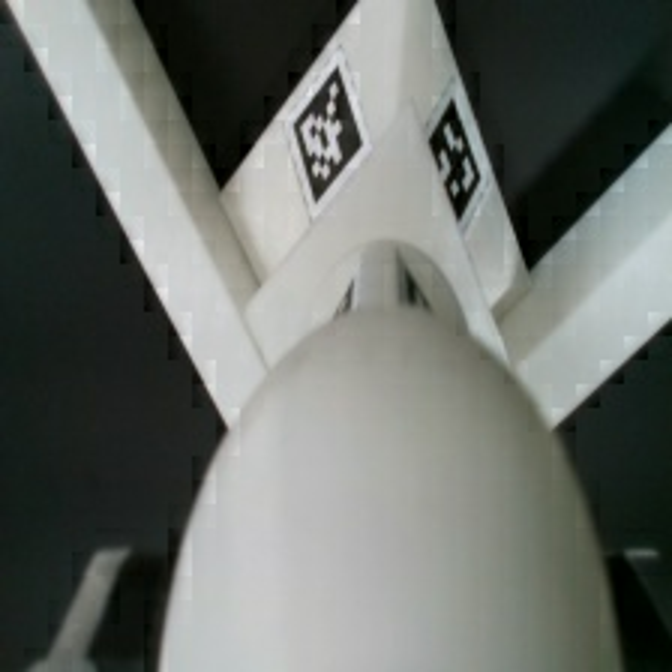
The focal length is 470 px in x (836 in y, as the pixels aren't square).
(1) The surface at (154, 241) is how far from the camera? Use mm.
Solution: 161 mm
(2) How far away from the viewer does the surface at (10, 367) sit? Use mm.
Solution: 208 mm
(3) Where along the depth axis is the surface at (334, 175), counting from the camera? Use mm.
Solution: 162 mm
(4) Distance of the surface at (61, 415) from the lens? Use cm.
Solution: 21.3 cm
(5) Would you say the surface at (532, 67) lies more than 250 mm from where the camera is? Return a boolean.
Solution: false
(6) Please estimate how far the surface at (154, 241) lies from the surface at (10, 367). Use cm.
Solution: 9.8 cm
